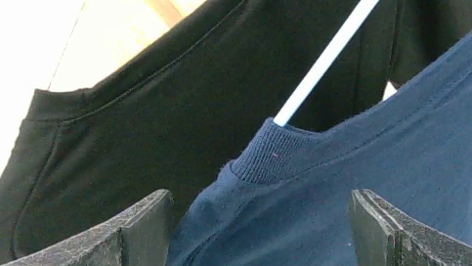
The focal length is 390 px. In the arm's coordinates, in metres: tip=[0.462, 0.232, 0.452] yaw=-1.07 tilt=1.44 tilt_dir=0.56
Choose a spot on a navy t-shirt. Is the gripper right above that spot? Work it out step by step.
Navy t-shirt: pixel (403, 176)
Going straight down, the gripper lands at: (260, 195)
Gap right in the image ≈ 0.051 m
Gap up in the image ≈ 0.029 m
Image right, in the arm's axes = (cos(yaw), sin(yaw)) = (cos(-1.07), sin(-1.07)) = (0.480, -0.877)
Image up, in the arm's axes = (-sin(yaw), cos(yaw)) = (0.877, 0.480)
Move = gap right × image right + gap up × image up = 0.051 × (0.480, -0.877) + 0.029 × (0.877, 0.480) = (0.050, -0.031) m
Goal = tip + move = (0.462, 0.232) + (0.050, -0.031) = (0.512, 0.201) m
Distance to move = √(0.050² + (-0.031)²) = 0.059 m
Lined up (within 0.02 m)? 0.059 ≥ 0.02, so no
